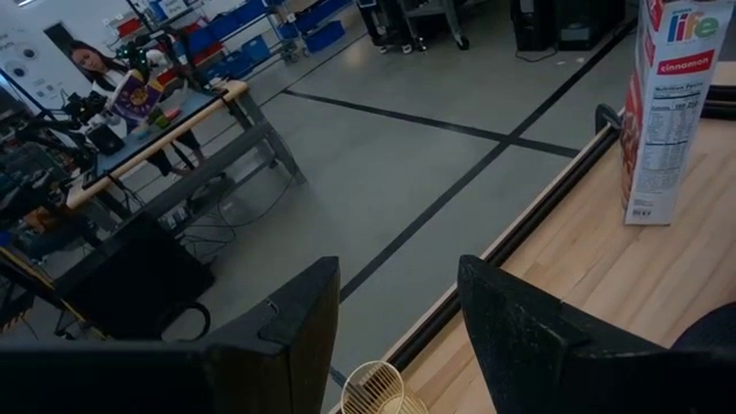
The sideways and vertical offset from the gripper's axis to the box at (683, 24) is 0.298 metres right and 0.104 metres up.
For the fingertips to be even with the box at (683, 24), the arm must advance 0.309 metres.
